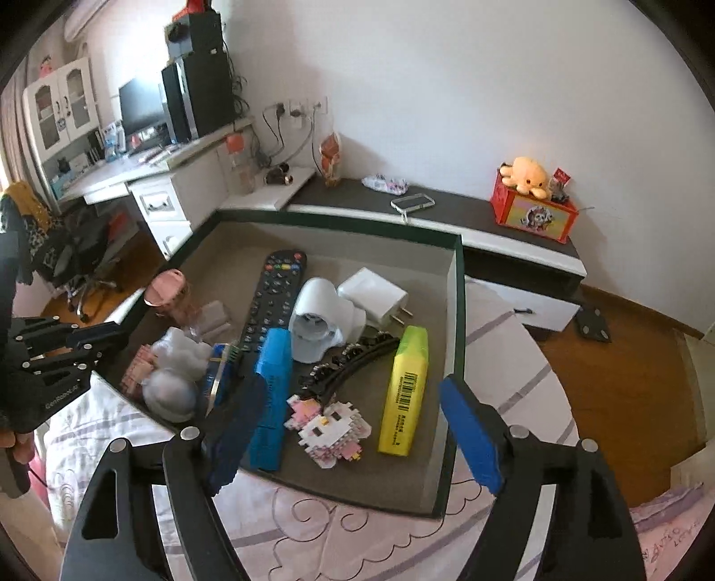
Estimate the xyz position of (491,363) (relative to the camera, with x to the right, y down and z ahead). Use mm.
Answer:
(119, 49, 211)

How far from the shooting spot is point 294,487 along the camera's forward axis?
4.64 inches

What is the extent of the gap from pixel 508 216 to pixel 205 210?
1.156 meters

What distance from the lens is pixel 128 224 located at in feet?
5.455

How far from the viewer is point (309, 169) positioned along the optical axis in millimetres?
1132

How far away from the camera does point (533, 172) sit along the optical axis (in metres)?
0.720

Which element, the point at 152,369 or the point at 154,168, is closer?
the point at 152,369

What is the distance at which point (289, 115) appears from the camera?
95.8 centimetres

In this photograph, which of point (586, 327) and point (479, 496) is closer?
point (479, 496)

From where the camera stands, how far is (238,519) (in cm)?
13.7

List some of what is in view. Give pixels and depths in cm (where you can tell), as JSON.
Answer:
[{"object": "black jewelled hair clip", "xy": [348, 362], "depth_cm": 19.7}, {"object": "black remote", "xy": [275, 297], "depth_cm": 24.3}, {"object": "yellow highlighter", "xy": [404, 385], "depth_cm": 18.8}, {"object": "white charger", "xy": [373, 297], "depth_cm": 23.2}, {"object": "pink block kitty", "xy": [331, 427], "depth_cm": 15.9}, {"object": "blue case", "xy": [270, 393]}]

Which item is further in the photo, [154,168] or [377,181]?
[377,181]

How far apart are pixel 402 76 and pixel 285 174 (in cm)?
65.9

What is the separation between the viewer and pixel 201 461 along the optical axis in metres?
0.061

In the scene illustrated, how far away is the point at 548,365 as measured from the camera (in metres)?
0.205

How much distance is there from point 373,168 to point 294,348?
3.560ft

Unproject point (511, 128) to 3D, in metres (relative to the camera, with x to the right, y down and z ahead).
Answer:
(0.625, -0.693, 0.772)

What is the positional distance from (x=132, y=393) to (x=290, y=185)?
1.043m
